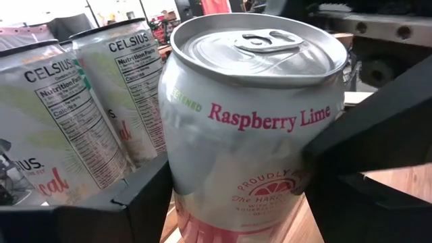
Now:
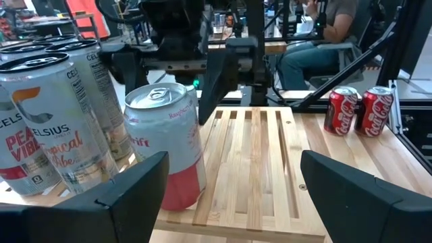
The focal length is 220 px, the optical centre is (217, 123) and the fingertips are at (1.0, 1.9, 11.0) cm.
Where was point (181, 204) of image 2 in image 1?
out of view
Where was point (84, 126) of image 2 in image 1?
[70, 161]
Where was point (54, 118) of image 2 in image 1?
[14, 148]
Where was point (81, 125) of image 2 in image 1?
[62, 159]
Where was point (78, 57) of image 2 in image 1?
[88, 48]
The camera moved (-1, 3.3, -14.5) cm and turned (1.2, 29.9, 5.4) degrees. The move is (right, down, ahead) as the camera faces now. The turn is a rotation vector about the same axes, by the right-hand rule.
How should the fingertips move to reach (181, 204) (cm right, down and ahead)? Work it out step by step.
In image 1: out of view, so can't triangulate
Depth by eye: about 22.7 cm
Right of the camera = (x - centre x) * depth / focal length = (181 - 217) * 22.7 / 220 = -3.7 cm
Down from the camera = (y - centre y) * depth / focal length = (204 - 123) * 22.7 / 220 = 8.4 cm
From the fingertips = (right, down, depth) - fingertips = (-3.7, 8.4, 22.7) - (1.0, 1.9, 11.0) = (-4.7, 6.5, 11.7) cm
Between the fingers? no
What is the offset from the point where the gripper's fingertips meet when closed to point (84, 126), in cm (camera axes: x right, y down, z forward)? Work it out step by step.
In image 1: (70, 161)
Lens distortion: small
Without the rotation = (70, 161) rotated by (-1.2, -29.9, -5.4) degrees = (-218, 235)
Shift in x = -218 - 84 = -302 px
Pixels from centre = -218 - 217 = -435 px
Depth = (focal length * move right - pixels from centre * move ahead) / shift = (220 * (-1) - (-435) * (-14.5)) / (-302) = (-220 - 6307.5) / (-302) = -6527.5 / (-302) = 21.6 cm
Right of the camera = (x - centre x) * depth / focal length = (84 - 217) * 21.6 / 220 = -13.1 cm
Down from the camera = (y - centre y) * depth / focal length = (126 - 123) * 21.6 / 220 = 0.3 cm
From the fingertips = (right, down, depth) - fingertips = (-13.1, 0.3, 21.6) - (1.0, 1.9, 11.0) = (-14.1, -1.6, 10.6) cm
Between the fingers? no
